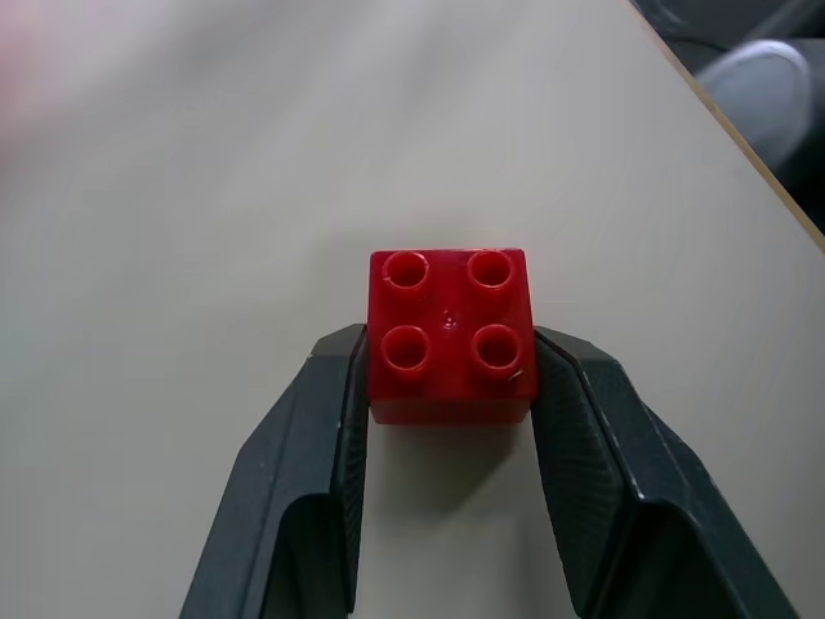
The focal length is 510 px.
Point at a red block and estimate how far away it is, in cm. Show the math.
Location: (450, 335)
Edge pixels: (452, 249), (452, 424)
Apparent size = 424 - 249 = 175 px
Actual size ≈ 3.3 cm
Depth = focal length * actual size / apparent size = 510 * 3.3 / 175 = 9.6 cm
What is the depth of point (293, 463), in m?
0.064
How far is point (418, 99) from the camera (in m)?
0.156
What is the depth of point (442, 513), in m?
0.094
